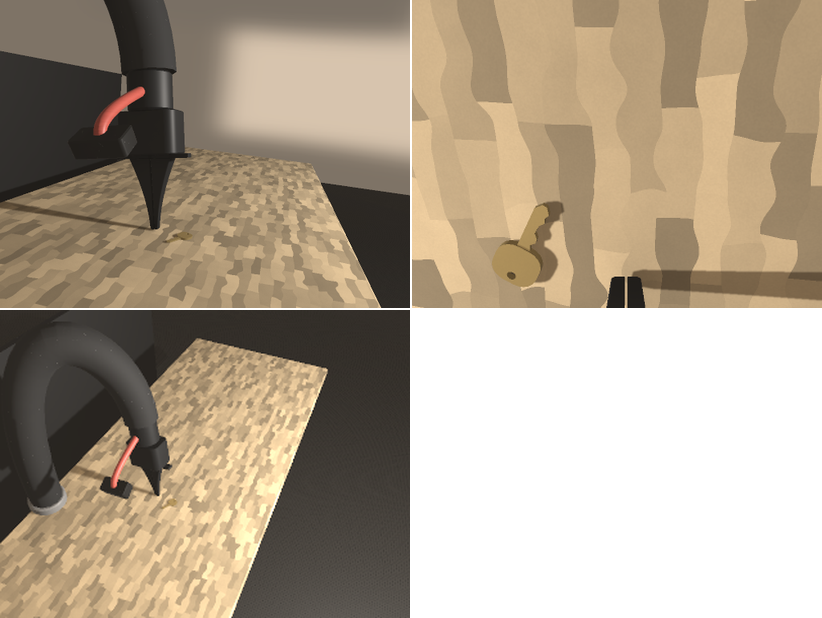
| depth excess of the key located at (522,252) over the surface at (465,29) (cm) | 2.6 |
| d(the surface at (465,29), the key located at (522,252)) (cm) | 8.4 |
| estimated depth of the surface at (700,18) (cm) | 11.5 |
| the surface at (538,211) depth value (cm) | 14.7 |
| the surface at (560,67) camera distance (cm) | 12.8 |
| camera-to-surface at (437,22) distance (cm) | 13.0 |
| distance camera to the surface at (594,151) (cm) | 13.7 |
